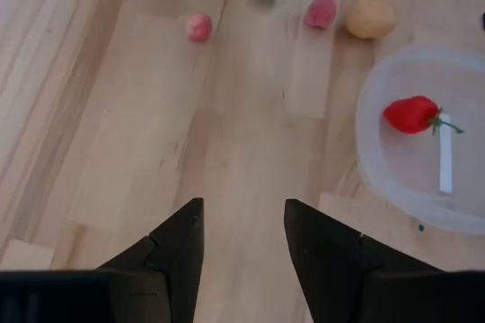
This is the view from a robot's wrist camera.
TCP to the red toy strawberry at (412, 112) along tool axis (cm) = 18.4
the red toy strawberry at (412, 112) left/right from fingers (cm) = 17.7 to the right
